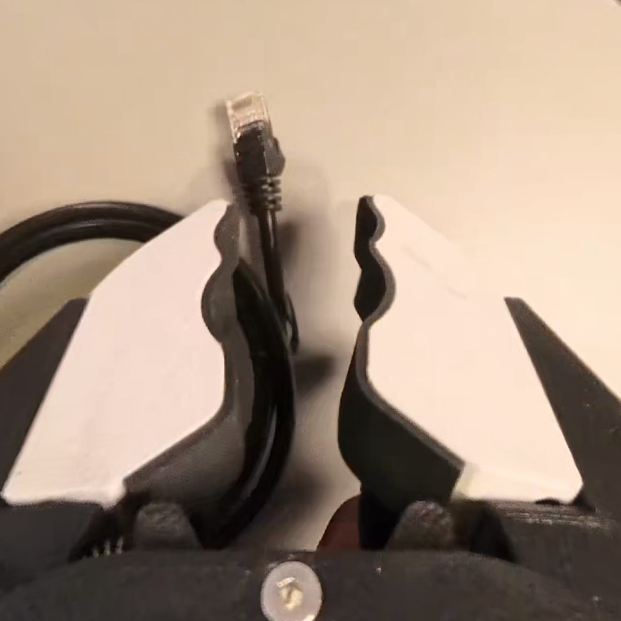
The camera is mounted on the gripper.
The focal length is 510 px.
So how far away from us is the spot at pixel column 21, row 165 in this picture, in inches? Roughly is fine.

Around 7 inches.

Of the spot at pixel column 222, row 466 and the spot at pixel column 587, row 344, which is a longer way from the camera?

The spot at pixel column 587, row 344, by depth.

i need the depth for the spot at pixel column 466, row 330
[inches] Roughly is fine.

3 inches.

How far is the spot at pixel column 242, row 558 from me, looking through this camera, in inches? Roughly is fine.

The depth is 2 inches.

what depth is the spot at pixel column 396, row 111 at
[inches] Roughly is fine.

7 inches from the camera.

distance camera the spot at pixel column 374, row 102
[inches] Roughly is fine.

Roughly 7 inches from the viewpoint.

